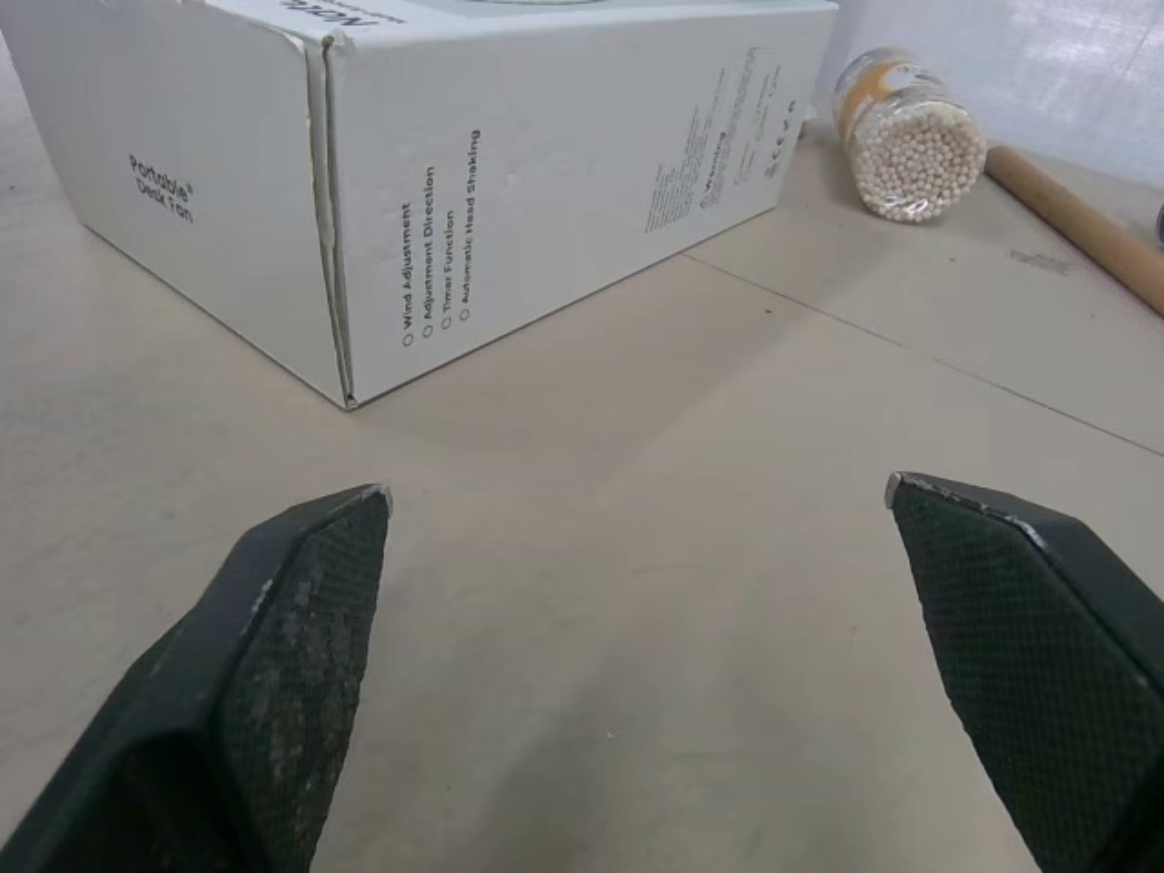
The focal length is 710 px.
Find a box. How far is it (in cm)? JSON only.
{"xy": [377, 182], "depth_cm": 14.8}
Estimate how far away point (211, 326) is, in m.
0.200
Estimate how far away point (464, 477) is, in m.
0.165
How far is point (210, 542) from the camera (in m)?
0.143
